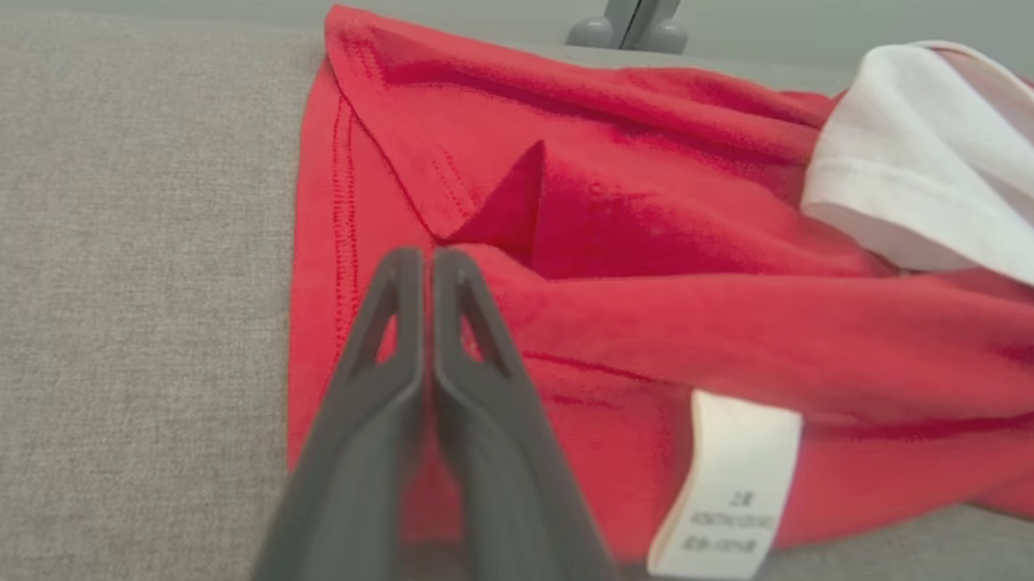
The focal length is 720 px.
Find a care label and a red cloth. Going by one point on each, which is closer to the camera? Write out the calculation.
Care label: pixel (714, 538), depth ≈ 11.8 cm
Red cloth: pixel (573, 227), depth ≈ 16.8 cm
Depths: 11.8 < 16.8
Closer: care label
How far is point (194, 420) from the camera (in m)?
0.156
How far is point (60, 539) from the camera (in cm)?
13.5
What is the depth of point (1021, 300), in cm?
16.2
